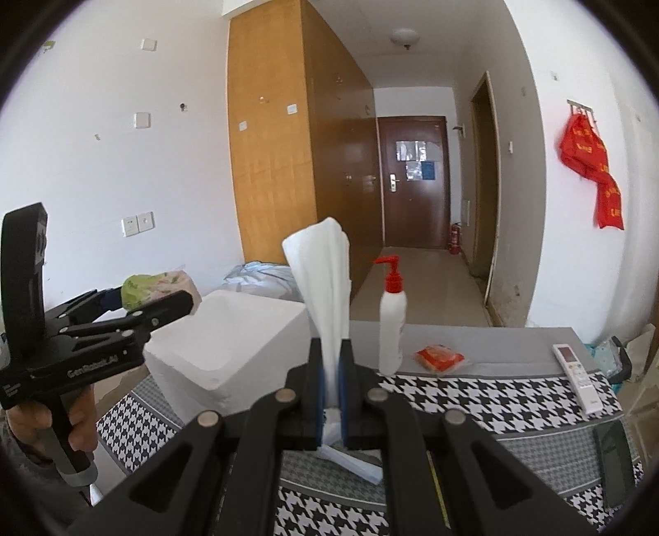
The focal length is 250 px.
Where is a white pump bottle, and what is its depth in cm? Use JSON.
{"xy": [391, 325], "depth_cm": 36.5}
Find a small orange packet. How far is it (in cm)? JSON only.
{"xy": [438, 358], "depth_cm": 39.2}
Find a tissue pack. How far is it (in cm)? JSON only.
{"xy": [158, 284], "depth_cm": 17.4}
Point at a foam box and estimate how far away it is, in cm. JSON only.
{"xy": [222, 346], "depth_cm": 38.3}
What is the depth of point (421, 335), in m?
0.50
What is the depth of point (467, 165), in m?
2.58
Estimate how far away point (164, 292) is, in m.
0.17
